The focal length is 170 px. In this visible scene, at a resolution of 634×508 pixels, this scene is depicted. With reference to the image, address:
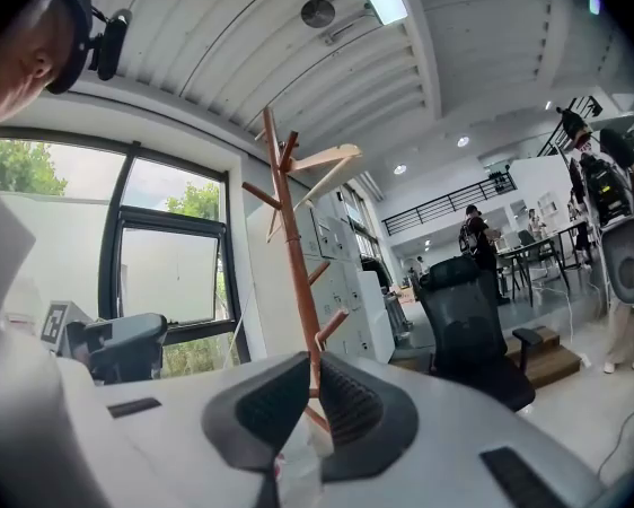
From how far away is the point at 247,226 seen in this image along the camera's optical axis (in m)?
1.27

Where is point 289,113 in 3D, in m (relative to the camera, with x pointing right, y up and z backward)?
(-0.271, 1.429, -1.460)

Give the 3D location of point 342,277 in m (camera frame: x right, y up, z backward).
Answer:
(0.208, -0.188, -1.370)

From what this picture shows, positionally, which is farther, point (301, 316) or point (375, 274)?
point (375, 274)

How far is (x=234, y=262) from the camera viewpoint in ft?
4.43

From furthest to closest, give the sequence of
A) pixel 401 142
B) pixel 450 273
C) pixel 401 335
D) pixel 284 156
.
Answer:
pixel 401 335 > pixel 401 142 > pixel 450 273 > pixel 284 156

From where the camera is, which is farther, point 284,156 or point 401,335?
point 401,335

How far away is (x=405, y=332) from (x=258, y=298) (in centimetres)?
204.7

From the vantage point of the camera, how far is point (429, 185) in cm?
529.4

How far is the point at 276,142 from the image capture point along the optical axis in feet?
1.35

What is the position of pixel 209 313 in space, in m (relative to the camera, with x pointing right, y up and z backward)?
(-0.984, -0.530, -1.338)

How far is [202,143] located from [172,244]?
922mm

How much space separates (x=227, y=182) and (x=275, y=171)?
1.52 meters

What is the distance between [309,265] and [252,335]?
2.320ft

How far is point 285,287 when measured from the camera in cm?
97.8

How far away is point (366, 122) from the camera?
5.640 feet

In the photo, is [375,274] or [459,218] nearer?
[375,274]

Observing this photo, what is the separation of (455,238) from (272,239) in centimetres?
638.0

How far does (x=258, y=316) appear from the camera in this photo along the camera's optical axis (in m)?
1.11

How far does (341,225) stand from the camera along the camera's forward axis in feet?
5.65

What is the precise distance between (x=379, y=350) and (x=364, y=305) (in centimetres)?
48.7

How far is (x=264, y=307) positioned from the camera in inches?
42.40

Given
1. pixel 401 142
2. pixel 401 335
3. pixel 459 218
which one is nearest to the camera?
pixel 401 142
